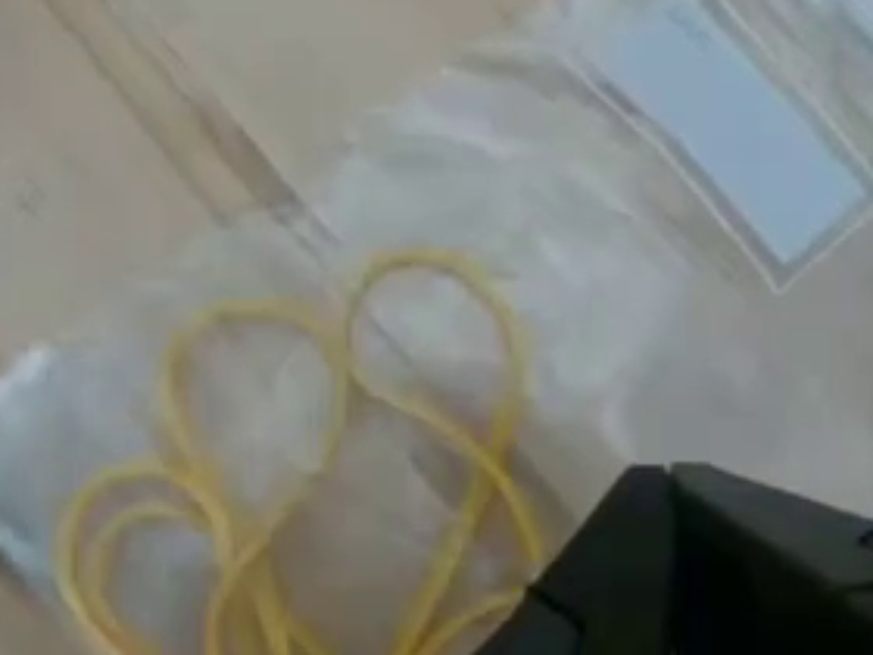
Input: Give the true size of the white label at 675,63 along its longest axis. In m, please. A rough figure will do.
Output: 0.05 m
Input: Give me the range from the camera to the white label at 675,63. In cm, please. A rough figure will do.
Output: 16 cm
